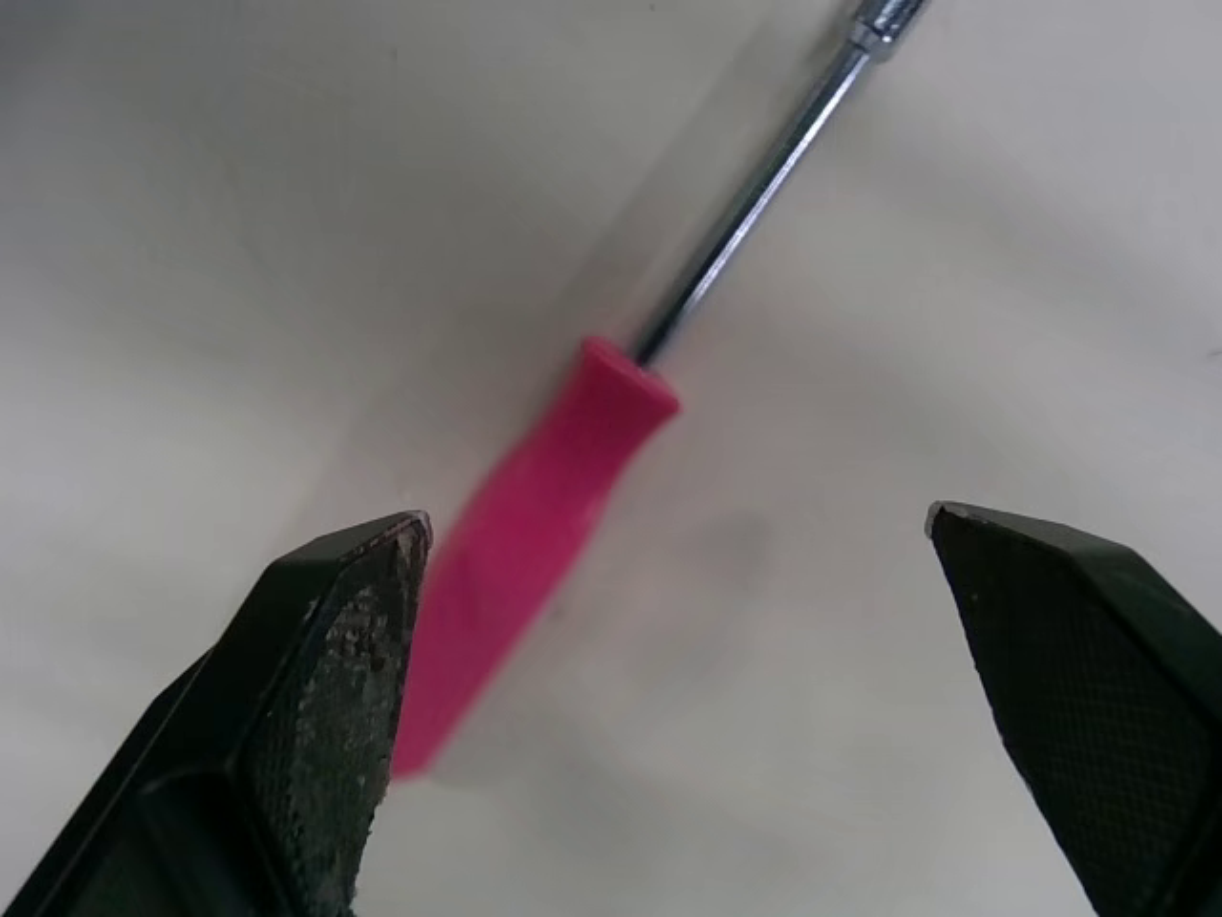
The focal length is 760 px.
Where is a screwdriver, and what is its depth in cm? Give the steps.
Pixel: (510, 545)
Edge pixels: (588, 338), (676, 399)
Span in the image = √((676 - 588)² + (399 - 338)²) = 107 px
Real span ≈ 1.8 cm
Depth = focal length · real span / span in the image = 760 · 1.8 / 107 = 12.8 cm
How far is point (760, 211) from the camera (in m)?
0.118
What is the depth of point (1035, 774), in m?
0.080
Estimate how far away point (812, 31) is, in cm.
10.9
